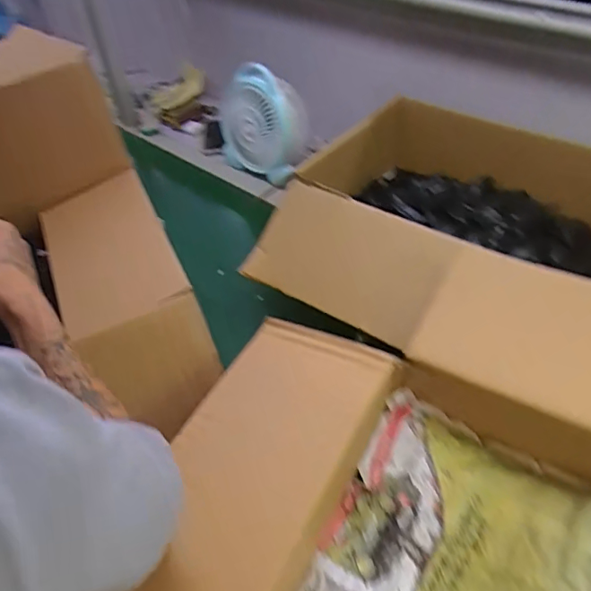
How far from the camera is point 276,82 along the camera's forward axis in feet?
3.870

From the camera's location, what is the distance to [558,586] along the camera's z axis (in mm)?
522

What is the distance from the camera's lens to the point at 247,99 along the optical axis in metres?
1.177

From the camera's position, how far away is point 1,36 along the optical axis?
5.184 ft

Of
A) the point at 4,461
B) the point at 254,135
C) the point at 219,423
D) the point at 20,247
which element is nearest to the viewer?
the point at 4,461

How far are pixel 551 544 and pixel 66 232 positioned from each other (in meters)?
0.868

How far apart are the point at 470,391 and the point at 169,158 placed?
1.042 meters

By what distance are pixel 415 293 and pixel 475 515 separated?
440 mm

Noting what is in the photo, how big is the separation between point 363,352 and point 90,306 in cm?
64.6

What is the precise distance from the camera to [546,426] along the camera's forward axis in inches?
22.91

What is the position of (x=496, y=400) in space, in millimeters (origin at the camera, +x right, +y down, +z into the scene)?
(230, 120, 597)

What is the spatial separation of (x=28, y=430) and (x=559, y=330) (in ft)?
1.865

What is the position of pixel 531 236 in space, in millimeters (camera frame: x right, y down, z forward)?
(404, -102, 896)

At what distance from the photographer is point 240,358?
2.062ft

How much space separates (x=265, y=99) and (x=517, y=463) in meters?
0.921

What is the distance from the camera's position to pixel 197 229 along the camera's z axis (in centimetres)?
137.6

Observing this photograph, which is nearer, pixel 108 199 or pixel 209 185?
pixel 108 199

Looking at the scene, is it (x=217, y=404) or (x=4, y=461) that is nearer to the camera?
(x=4, y=461)

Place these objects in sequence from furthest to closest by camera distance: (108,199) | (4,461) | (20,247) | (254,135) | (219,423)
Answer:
1. (254,135)
2. (108,199)
3. (219,423)
4. (20,247)
5. (4,461)

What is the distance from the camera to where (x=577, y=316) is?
1.980ft

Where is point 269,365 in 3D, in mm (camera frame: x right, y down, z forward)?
(-31, 83, 612)

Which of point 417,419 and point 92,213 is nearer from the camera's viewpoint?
point 417,419

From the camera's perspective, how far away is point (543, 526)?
1.879 ft
